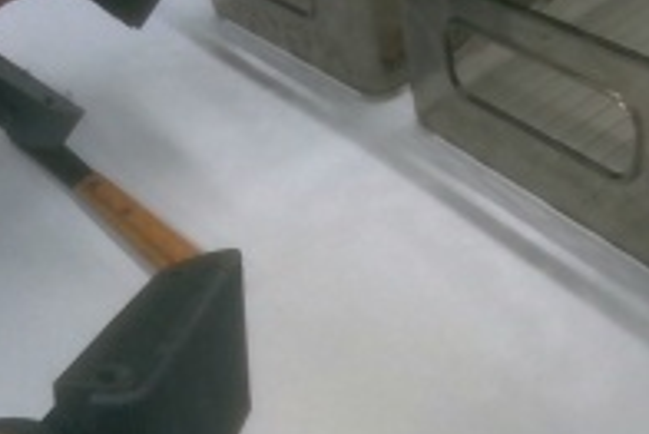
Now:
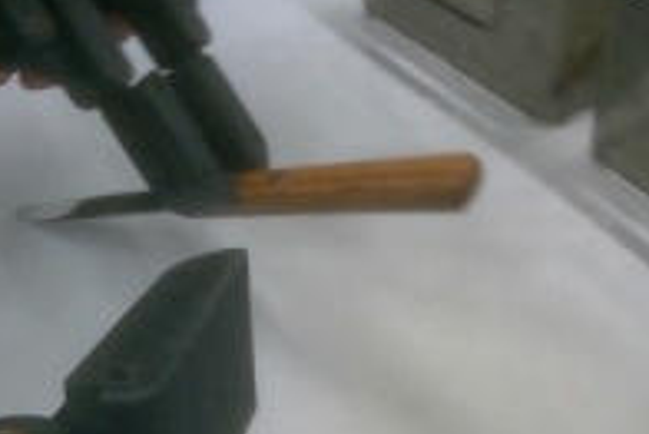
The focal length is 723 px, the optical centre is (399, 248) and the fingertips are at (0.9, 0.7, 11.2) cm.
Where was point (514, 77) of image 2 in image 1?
[343, 59]
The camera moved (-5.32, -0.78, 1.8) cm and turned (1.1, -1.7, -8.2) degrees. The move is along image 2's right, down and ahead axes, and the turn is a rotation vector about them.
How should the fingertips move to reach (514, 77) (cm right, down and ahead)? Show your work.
Match in image 1: (343, 59)
Lens distortion: small
Corrected for the turn = (343, 59) rotated by (-1.1, 1.7, 8.2) degrees = (391, 69)
Disparity in x = 391 − 514 = -123 px
Pixels from centre = 391 − 399 = -8 px
Depth = (focal length × move right − pixels from centre × move ahead) ÷ disparity = (723 × (-5.32) − (-8) × 1.8) ÷ (-123) = (-3846.36 − (-14.4)) ÷ (-123) = -3831.96 ÷ (-123) = 31.2 cm
Right of the camera = (x − centre x) × depth ÷ focal length = (514 − 399) × 31.2 ÷ 723 = 5.0 cm
Down from the camera = (y − centre y) × depth ÷ focal length = (77 − 248) × 31.2 ÷ 723 = -7.4 cm
Offset = (right, down, depth) − fingertips = (5.0, -7.4, 31.2) − (0.9, 0.7, 11.2) = (4.1, -8.1, 20.0) cm
Between the fingers? no
